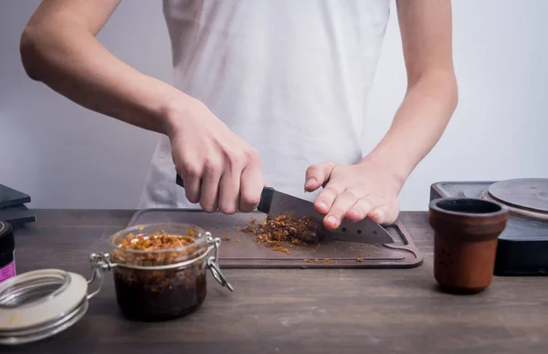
Query: Longest side of the cutting board seen at [298, 255] — how long? No need to be exact. Reply in plain English.
Result: close to 15 inches
Query: How much is the distance from the knife seen at [308, 209] to the metal clasp seen at [215, 263]? No need to be exact. Reply in plain English.
Result: ~8 inches
Query: narrower than 10 inches, the glass jar seen at [159, 272]? (Y/N)
Result: Y
Query: How long is the metal clasp seen at [215, 263] from one end to the other? No need to be exact. Reply in plain English.
Result: Roughly 3 inches.
Query: closer to camera: the knife or the metal clasp seen at [215, 263]? Reply in plain English.
Result: The metal clasp, it seems.
Query: Determine the length of the knife. No need to be exact. Reply in plain English.
Result: Maybe 12 inches.
